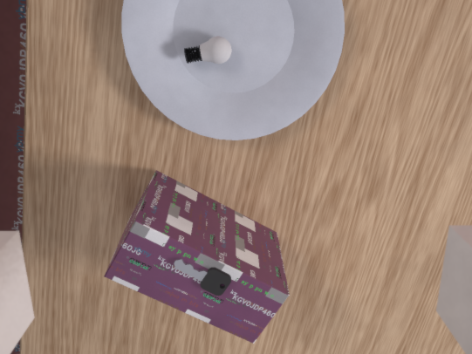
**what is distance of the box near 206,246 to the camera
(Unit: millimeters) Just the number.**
329

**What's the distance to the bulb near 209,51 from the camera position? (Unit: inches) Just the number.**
13.4

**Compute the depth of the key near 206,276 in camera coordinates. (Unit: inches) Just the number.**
12.7

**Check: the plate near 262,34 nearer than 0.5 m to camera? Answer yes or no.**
Yes.

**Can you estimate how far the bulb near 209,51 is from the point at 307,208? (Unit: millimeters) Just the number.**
163

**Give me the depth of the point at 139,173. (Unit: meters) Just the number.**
0.398

